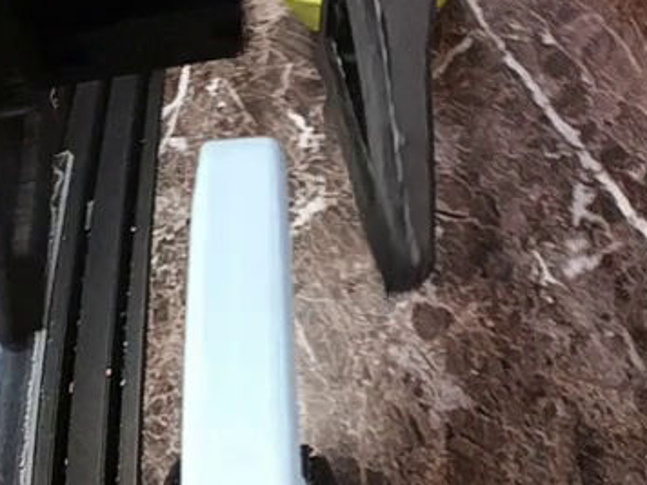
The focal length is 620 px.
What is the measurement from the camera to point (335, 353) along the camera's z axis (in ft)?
0.833

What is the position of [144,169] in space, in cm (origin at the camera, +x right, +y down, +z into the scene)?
(-9.8, -3.9, 32.9)

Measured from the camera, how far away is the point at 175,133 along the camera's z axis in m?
0.335

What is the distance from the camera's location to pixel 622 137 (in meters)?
0.260

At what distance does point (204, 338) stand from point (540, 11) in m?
0.302

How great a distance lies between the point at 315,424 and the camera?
0.795ft

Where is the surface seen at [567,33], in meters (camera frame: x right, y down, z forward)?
(0.129, -0.104, 0.294)

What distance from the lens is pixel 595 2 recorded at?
297 millimetres

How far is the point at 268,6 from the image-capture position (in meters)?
0.365

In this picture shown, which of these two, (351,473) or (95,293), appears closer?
(351,473)

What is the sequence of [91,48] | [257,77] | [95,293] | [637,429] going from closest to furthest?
[91,48] < [637,429] < [95,293] < [257,77]

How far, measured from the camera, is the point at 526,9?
12.14 inches

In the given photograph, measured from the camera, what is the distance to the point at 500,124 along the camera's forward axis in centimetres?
28.2

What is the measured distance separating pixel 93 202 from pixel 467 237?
0.657 ft

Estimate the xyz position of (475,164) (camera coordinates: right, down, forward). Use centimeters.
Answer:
(6.9, -3.4, 27.6)

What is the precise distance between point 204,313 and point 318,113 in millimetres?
255

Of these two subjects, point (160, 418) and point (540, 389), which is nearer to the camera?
point (540, 389)

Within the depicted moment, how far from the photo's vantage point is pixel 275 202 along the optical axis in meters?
0.079

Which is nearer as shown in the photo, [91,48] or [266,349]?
[266,349]

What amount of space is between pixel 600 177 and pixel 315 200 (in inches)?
5.16

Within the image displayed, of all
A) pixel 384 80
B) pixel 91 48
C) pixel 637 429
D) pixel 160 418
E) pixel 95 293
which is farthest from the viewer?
pixel 95 293

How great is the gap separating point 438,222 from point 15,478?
0.230 meters

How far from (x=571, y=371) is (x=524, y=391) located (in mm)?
20
